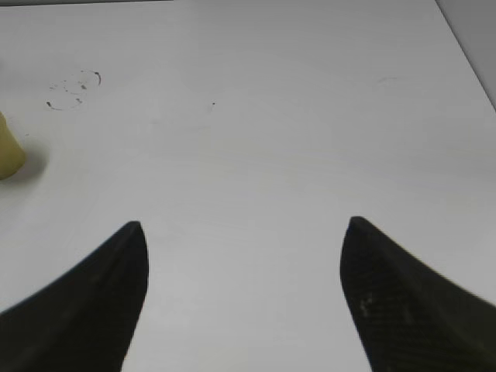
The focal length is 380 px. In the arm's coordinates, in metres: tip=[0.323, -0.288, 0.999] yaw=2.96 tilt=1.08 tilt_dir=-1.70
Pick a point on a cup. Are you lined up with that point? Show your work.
Cup: at (9, 151)
Spot straight below the gripper: below the image
Offset right in the image ≈ -0.261 m
Offset up in the image ≈ 0.215 m
Image right, in the arm's axes = (cos(yaw), sin(yaw)) = (cos(2.96), sin(2.96)) = (-0.984, 0.181)
Image up, in the arm's axes = (-sin(yaw), cos(yaw)) = (-0.181, -0.984)
Move = offset right · image right + offset up · image up = -0.261 · (-0.984, 0.181) + 0.215 · (-0.181, -0.984) = (0.218, -0.259) m
Goal = tip + move = (0.323, -0.288) + (0.218, -0.259) = (0.541, -0.547) m
Distance to move = √(0.218² + (-0.259)²) = 0.339 m
Lined up (within 0.02 m)? 0.339 ≥ 0.02, so no
